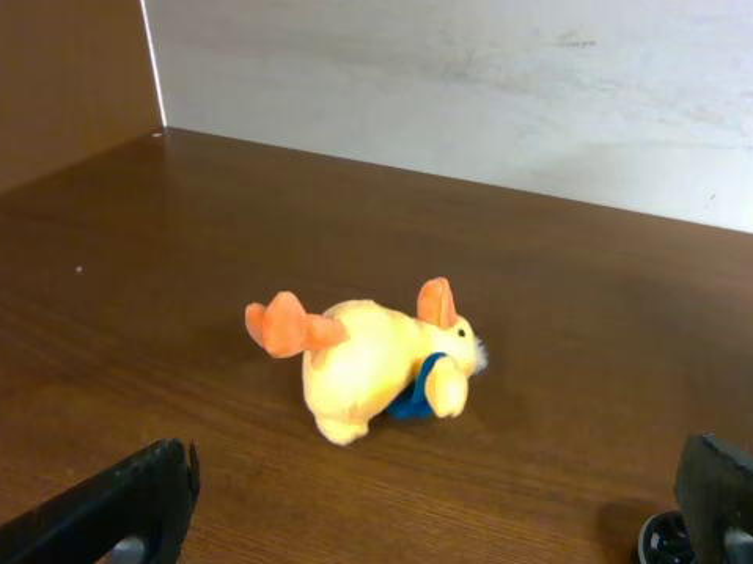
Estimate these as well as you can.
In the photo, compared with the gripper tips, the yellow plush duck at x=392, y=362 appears higher.
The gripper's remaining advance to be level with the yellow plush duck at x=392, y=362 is 16.1 centimetres.
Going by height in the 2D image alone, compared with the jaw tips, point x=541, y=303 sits higher.
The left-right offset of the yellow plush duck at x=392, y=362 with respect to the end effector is 2.7 centimetres left.
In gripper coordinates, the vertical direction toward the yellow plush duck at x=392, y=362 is down.
